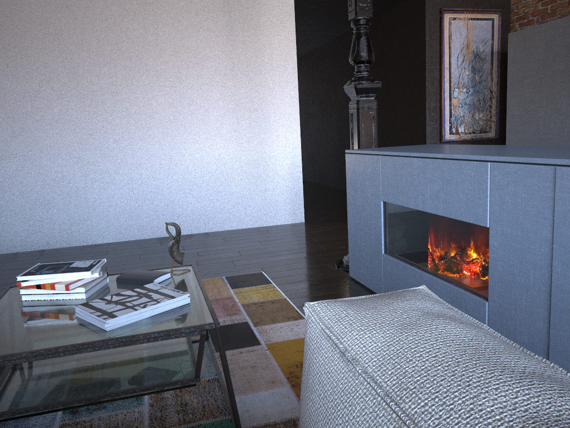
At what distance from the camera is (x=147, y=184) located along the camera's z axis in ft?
16.0

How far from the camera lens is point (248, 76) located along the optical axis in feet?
16.4

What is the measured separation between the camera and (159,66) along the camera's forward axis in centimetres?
474

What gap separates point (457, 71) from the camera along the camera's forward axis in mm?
5572

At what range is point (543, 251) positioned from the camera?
163 centimetres

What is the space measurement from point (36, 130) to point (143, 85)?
105 cm

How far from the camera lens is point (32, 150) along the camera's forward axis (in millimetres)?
4546

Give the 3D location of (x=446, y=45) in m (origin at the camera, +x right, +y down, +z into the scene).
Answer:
(1.80, -1.91, 5.49)

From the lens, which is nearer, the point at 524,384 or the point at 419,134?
the point at 524,384

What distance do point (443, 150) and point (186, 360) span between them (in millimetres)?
1523

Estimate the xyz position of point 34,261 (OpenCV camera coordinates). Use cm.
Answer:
(-215, 38, 422)

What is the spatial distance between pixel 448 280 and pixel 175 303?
4.01ft

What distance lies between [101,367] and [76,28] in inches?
149

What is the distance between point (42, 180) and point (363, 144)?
10.1 feet

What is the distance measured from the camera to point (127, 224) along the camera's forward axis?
487cm

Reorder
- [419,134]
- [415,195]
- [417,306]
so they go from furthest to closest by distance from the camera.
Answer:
[419,134] → [415,195] → [417,306]

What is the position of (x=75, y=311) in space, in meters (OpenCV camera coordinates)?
(-0.71, 0.32, 1.67)

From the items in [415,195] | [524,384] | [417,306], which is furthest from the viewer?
[415,195]

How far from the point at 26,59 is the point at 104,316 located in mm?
3811

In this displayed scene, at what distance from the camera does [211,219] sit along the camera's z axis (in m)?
5.10

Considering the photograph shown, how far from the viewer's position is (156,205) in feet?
16.2

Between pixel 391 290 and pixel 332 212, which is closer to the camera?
pixel 391 290

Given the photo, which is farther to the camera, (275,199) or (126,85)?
(275,199)
